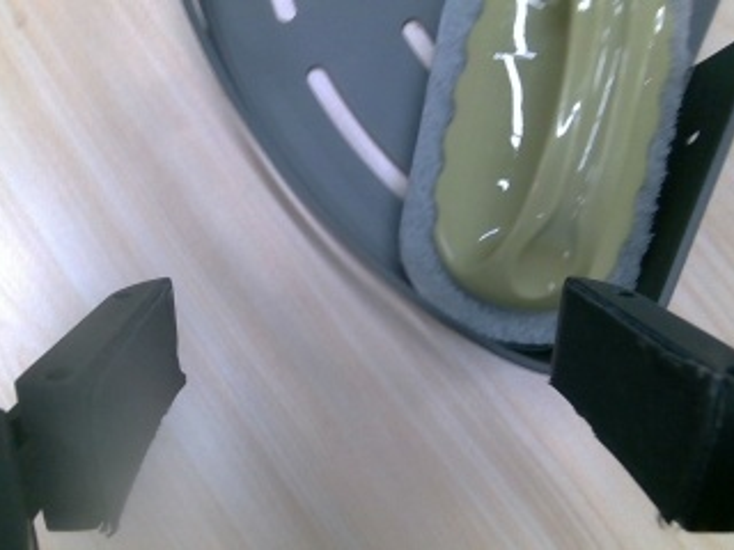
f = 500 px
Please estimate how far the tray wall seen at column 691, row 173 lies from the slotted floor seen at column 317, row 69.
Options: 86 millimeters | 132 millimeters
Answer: 132 millimeters
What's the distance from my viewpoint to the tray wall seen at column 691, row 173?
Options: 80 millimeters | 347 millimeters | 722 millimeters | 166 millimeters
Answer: 166 millimeters
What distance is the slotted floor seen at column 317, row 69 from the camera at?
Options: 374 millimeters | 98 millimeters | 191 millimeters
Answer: 191 millimeters
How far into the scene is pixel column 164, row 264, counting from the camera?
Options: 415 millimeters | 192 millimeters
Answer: 192 millimeters
